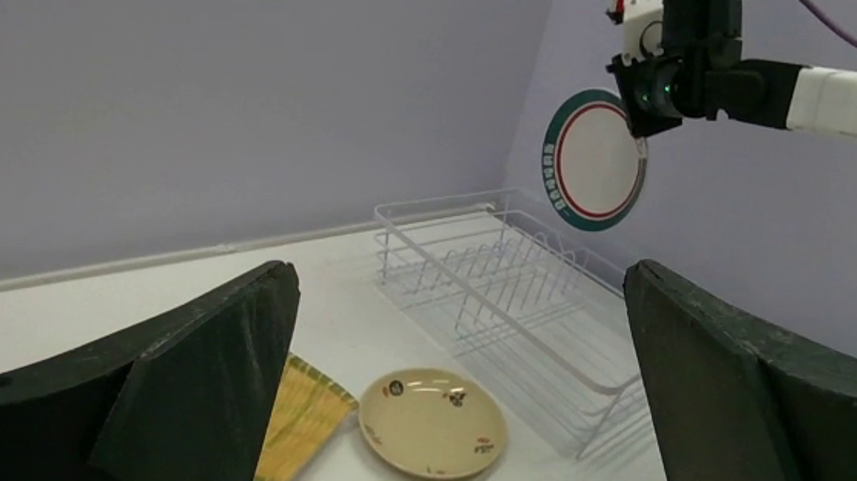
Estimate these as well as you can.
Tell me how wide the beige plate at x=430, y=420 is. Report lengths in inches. Around 5.9 inches.
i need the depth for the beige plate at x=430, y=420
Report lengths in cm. Around 61.8 centimetres.
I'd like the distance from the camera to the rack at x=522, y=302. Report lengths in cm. Around 88.4 centimetres.
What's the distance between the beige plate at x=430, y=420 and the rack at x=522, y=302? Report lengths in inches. Around 11.8 inches.
